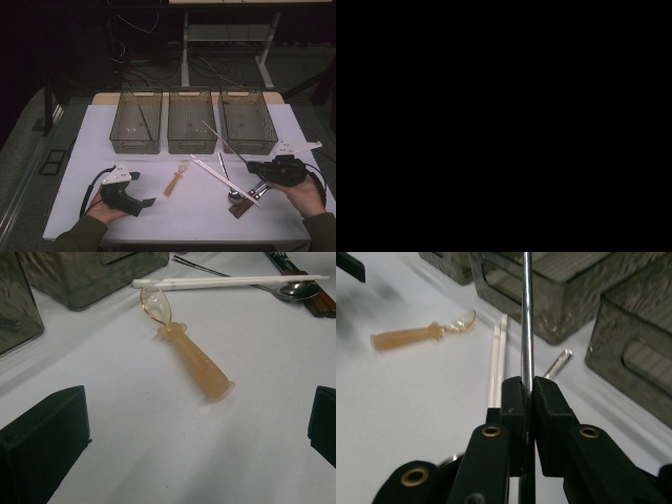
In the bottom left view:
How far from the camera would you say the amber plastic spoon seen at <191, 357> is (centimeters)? 17.6 centimeters
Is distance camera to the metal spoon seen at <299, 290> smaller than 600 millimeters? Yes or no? Yes
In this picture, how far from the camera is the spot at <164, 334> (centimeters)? 19.7 centimeters
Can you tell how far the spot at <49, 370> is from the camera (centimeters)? 16.7 centimeters
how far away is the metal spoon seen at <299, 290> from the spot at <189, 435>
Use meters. 0.223 meters
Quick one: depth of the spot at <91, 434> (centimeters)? 14.0 centimeters
